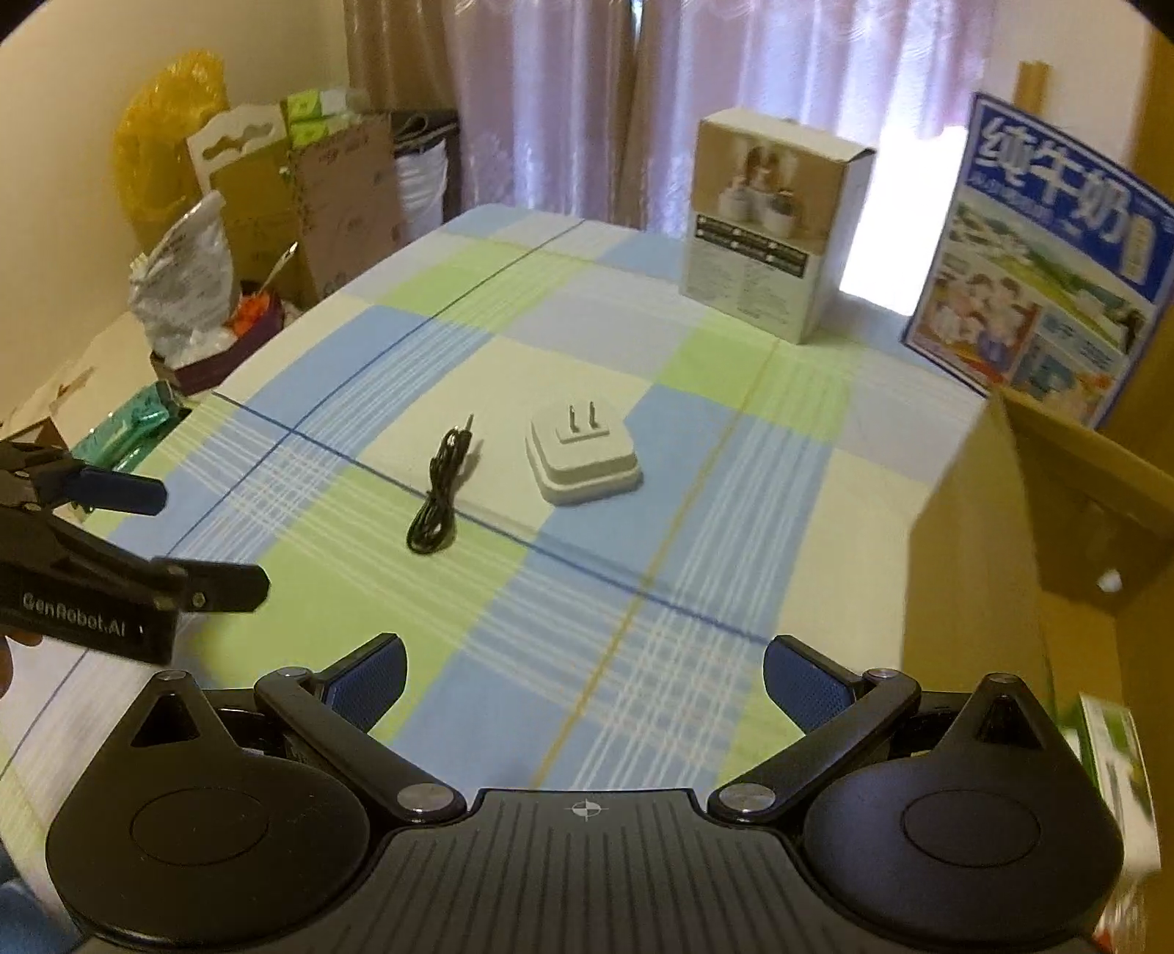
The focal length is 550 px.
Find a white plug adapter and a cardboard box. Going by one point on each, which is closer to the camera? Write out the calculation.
White plug adapter: pixel (580, 448), depth ≈ 32.4 cm
Cardboard box: pixel (780, 190), depth ≈ 36.7 cm
Comparison: 32.4 < 36.7
Closer: white plug adapter
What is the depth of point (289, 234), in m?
0.911
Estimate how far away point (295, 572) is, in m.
0.295
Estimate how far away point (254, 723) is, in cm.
7.5
